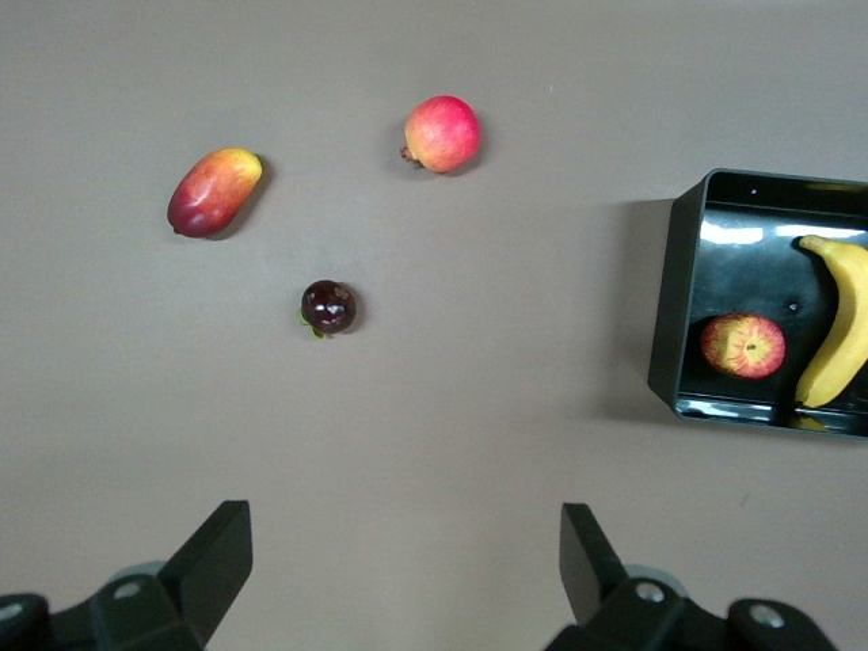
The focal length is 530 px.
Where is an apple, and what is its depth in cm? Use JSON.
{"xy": [742, 345], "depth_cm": 53.2}
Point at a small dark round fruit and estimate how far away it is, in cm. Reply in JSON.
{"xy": [327, 301], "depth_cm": 57.1}
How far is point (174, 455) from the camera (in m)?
0.648
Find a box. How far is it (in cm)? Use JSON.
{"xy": [737, 227], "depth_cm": 58.8}
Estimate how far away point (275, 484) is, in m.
0.644
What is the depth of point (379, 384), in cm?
62.7
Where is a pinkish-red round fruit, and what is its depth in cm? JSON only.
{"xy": [441, 129], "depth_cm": 53.0}
